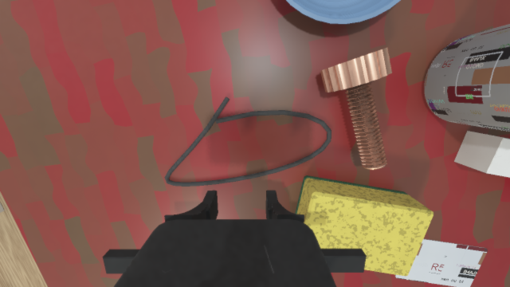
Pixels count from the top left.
(1) Give me the depth of the block located at column 485, row 153.
Solution: 178 millimetres
(2) How far away does the sponge located at column 366, row 222 sit from the point where this was shot?
Solution: 180 millimetres
(3) the card less than 200 millimetres from the end effector fingertips
(yes/no)
Solution: no
(4) vertical offset of the block located at column 485, row 153 from the tool axis in the tool frame?
Solution: 30 millimetres up
(5) Find: distance between gripper tips and the bolt.
Solution: 121 millimetres
(6) Measured only along the gripper's pointing direction, how far away from the fingertips is the spot at column 54, row 204?
Solution: 62 millimetres
